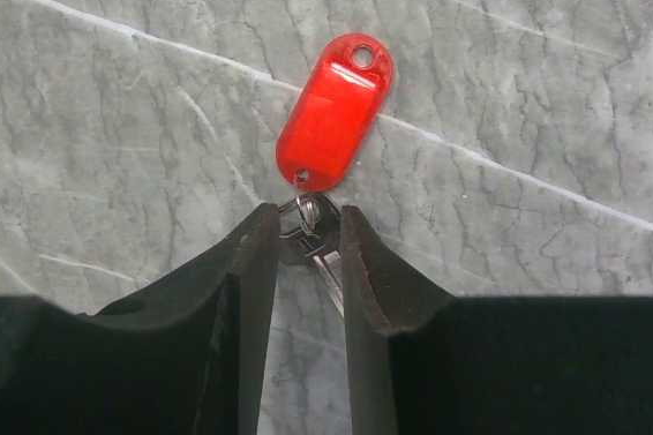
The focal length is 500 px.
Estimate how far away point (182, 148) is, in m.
0.154
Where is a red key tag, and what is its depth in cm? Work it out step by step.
Position in the image: (345, 91)
Edges: (295, 186), (372, 38)
Size in pixels = √((372 - 295)² + (186 - 38)²) = 167 px
True size ≈ 4.9 cm
Distance from the camera = focal length × true size / size in pixels = 500 × 4.9 / 167 = 14.7 cm
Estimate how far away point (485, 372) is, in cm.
3.0
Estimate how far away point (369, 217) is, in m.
0.156
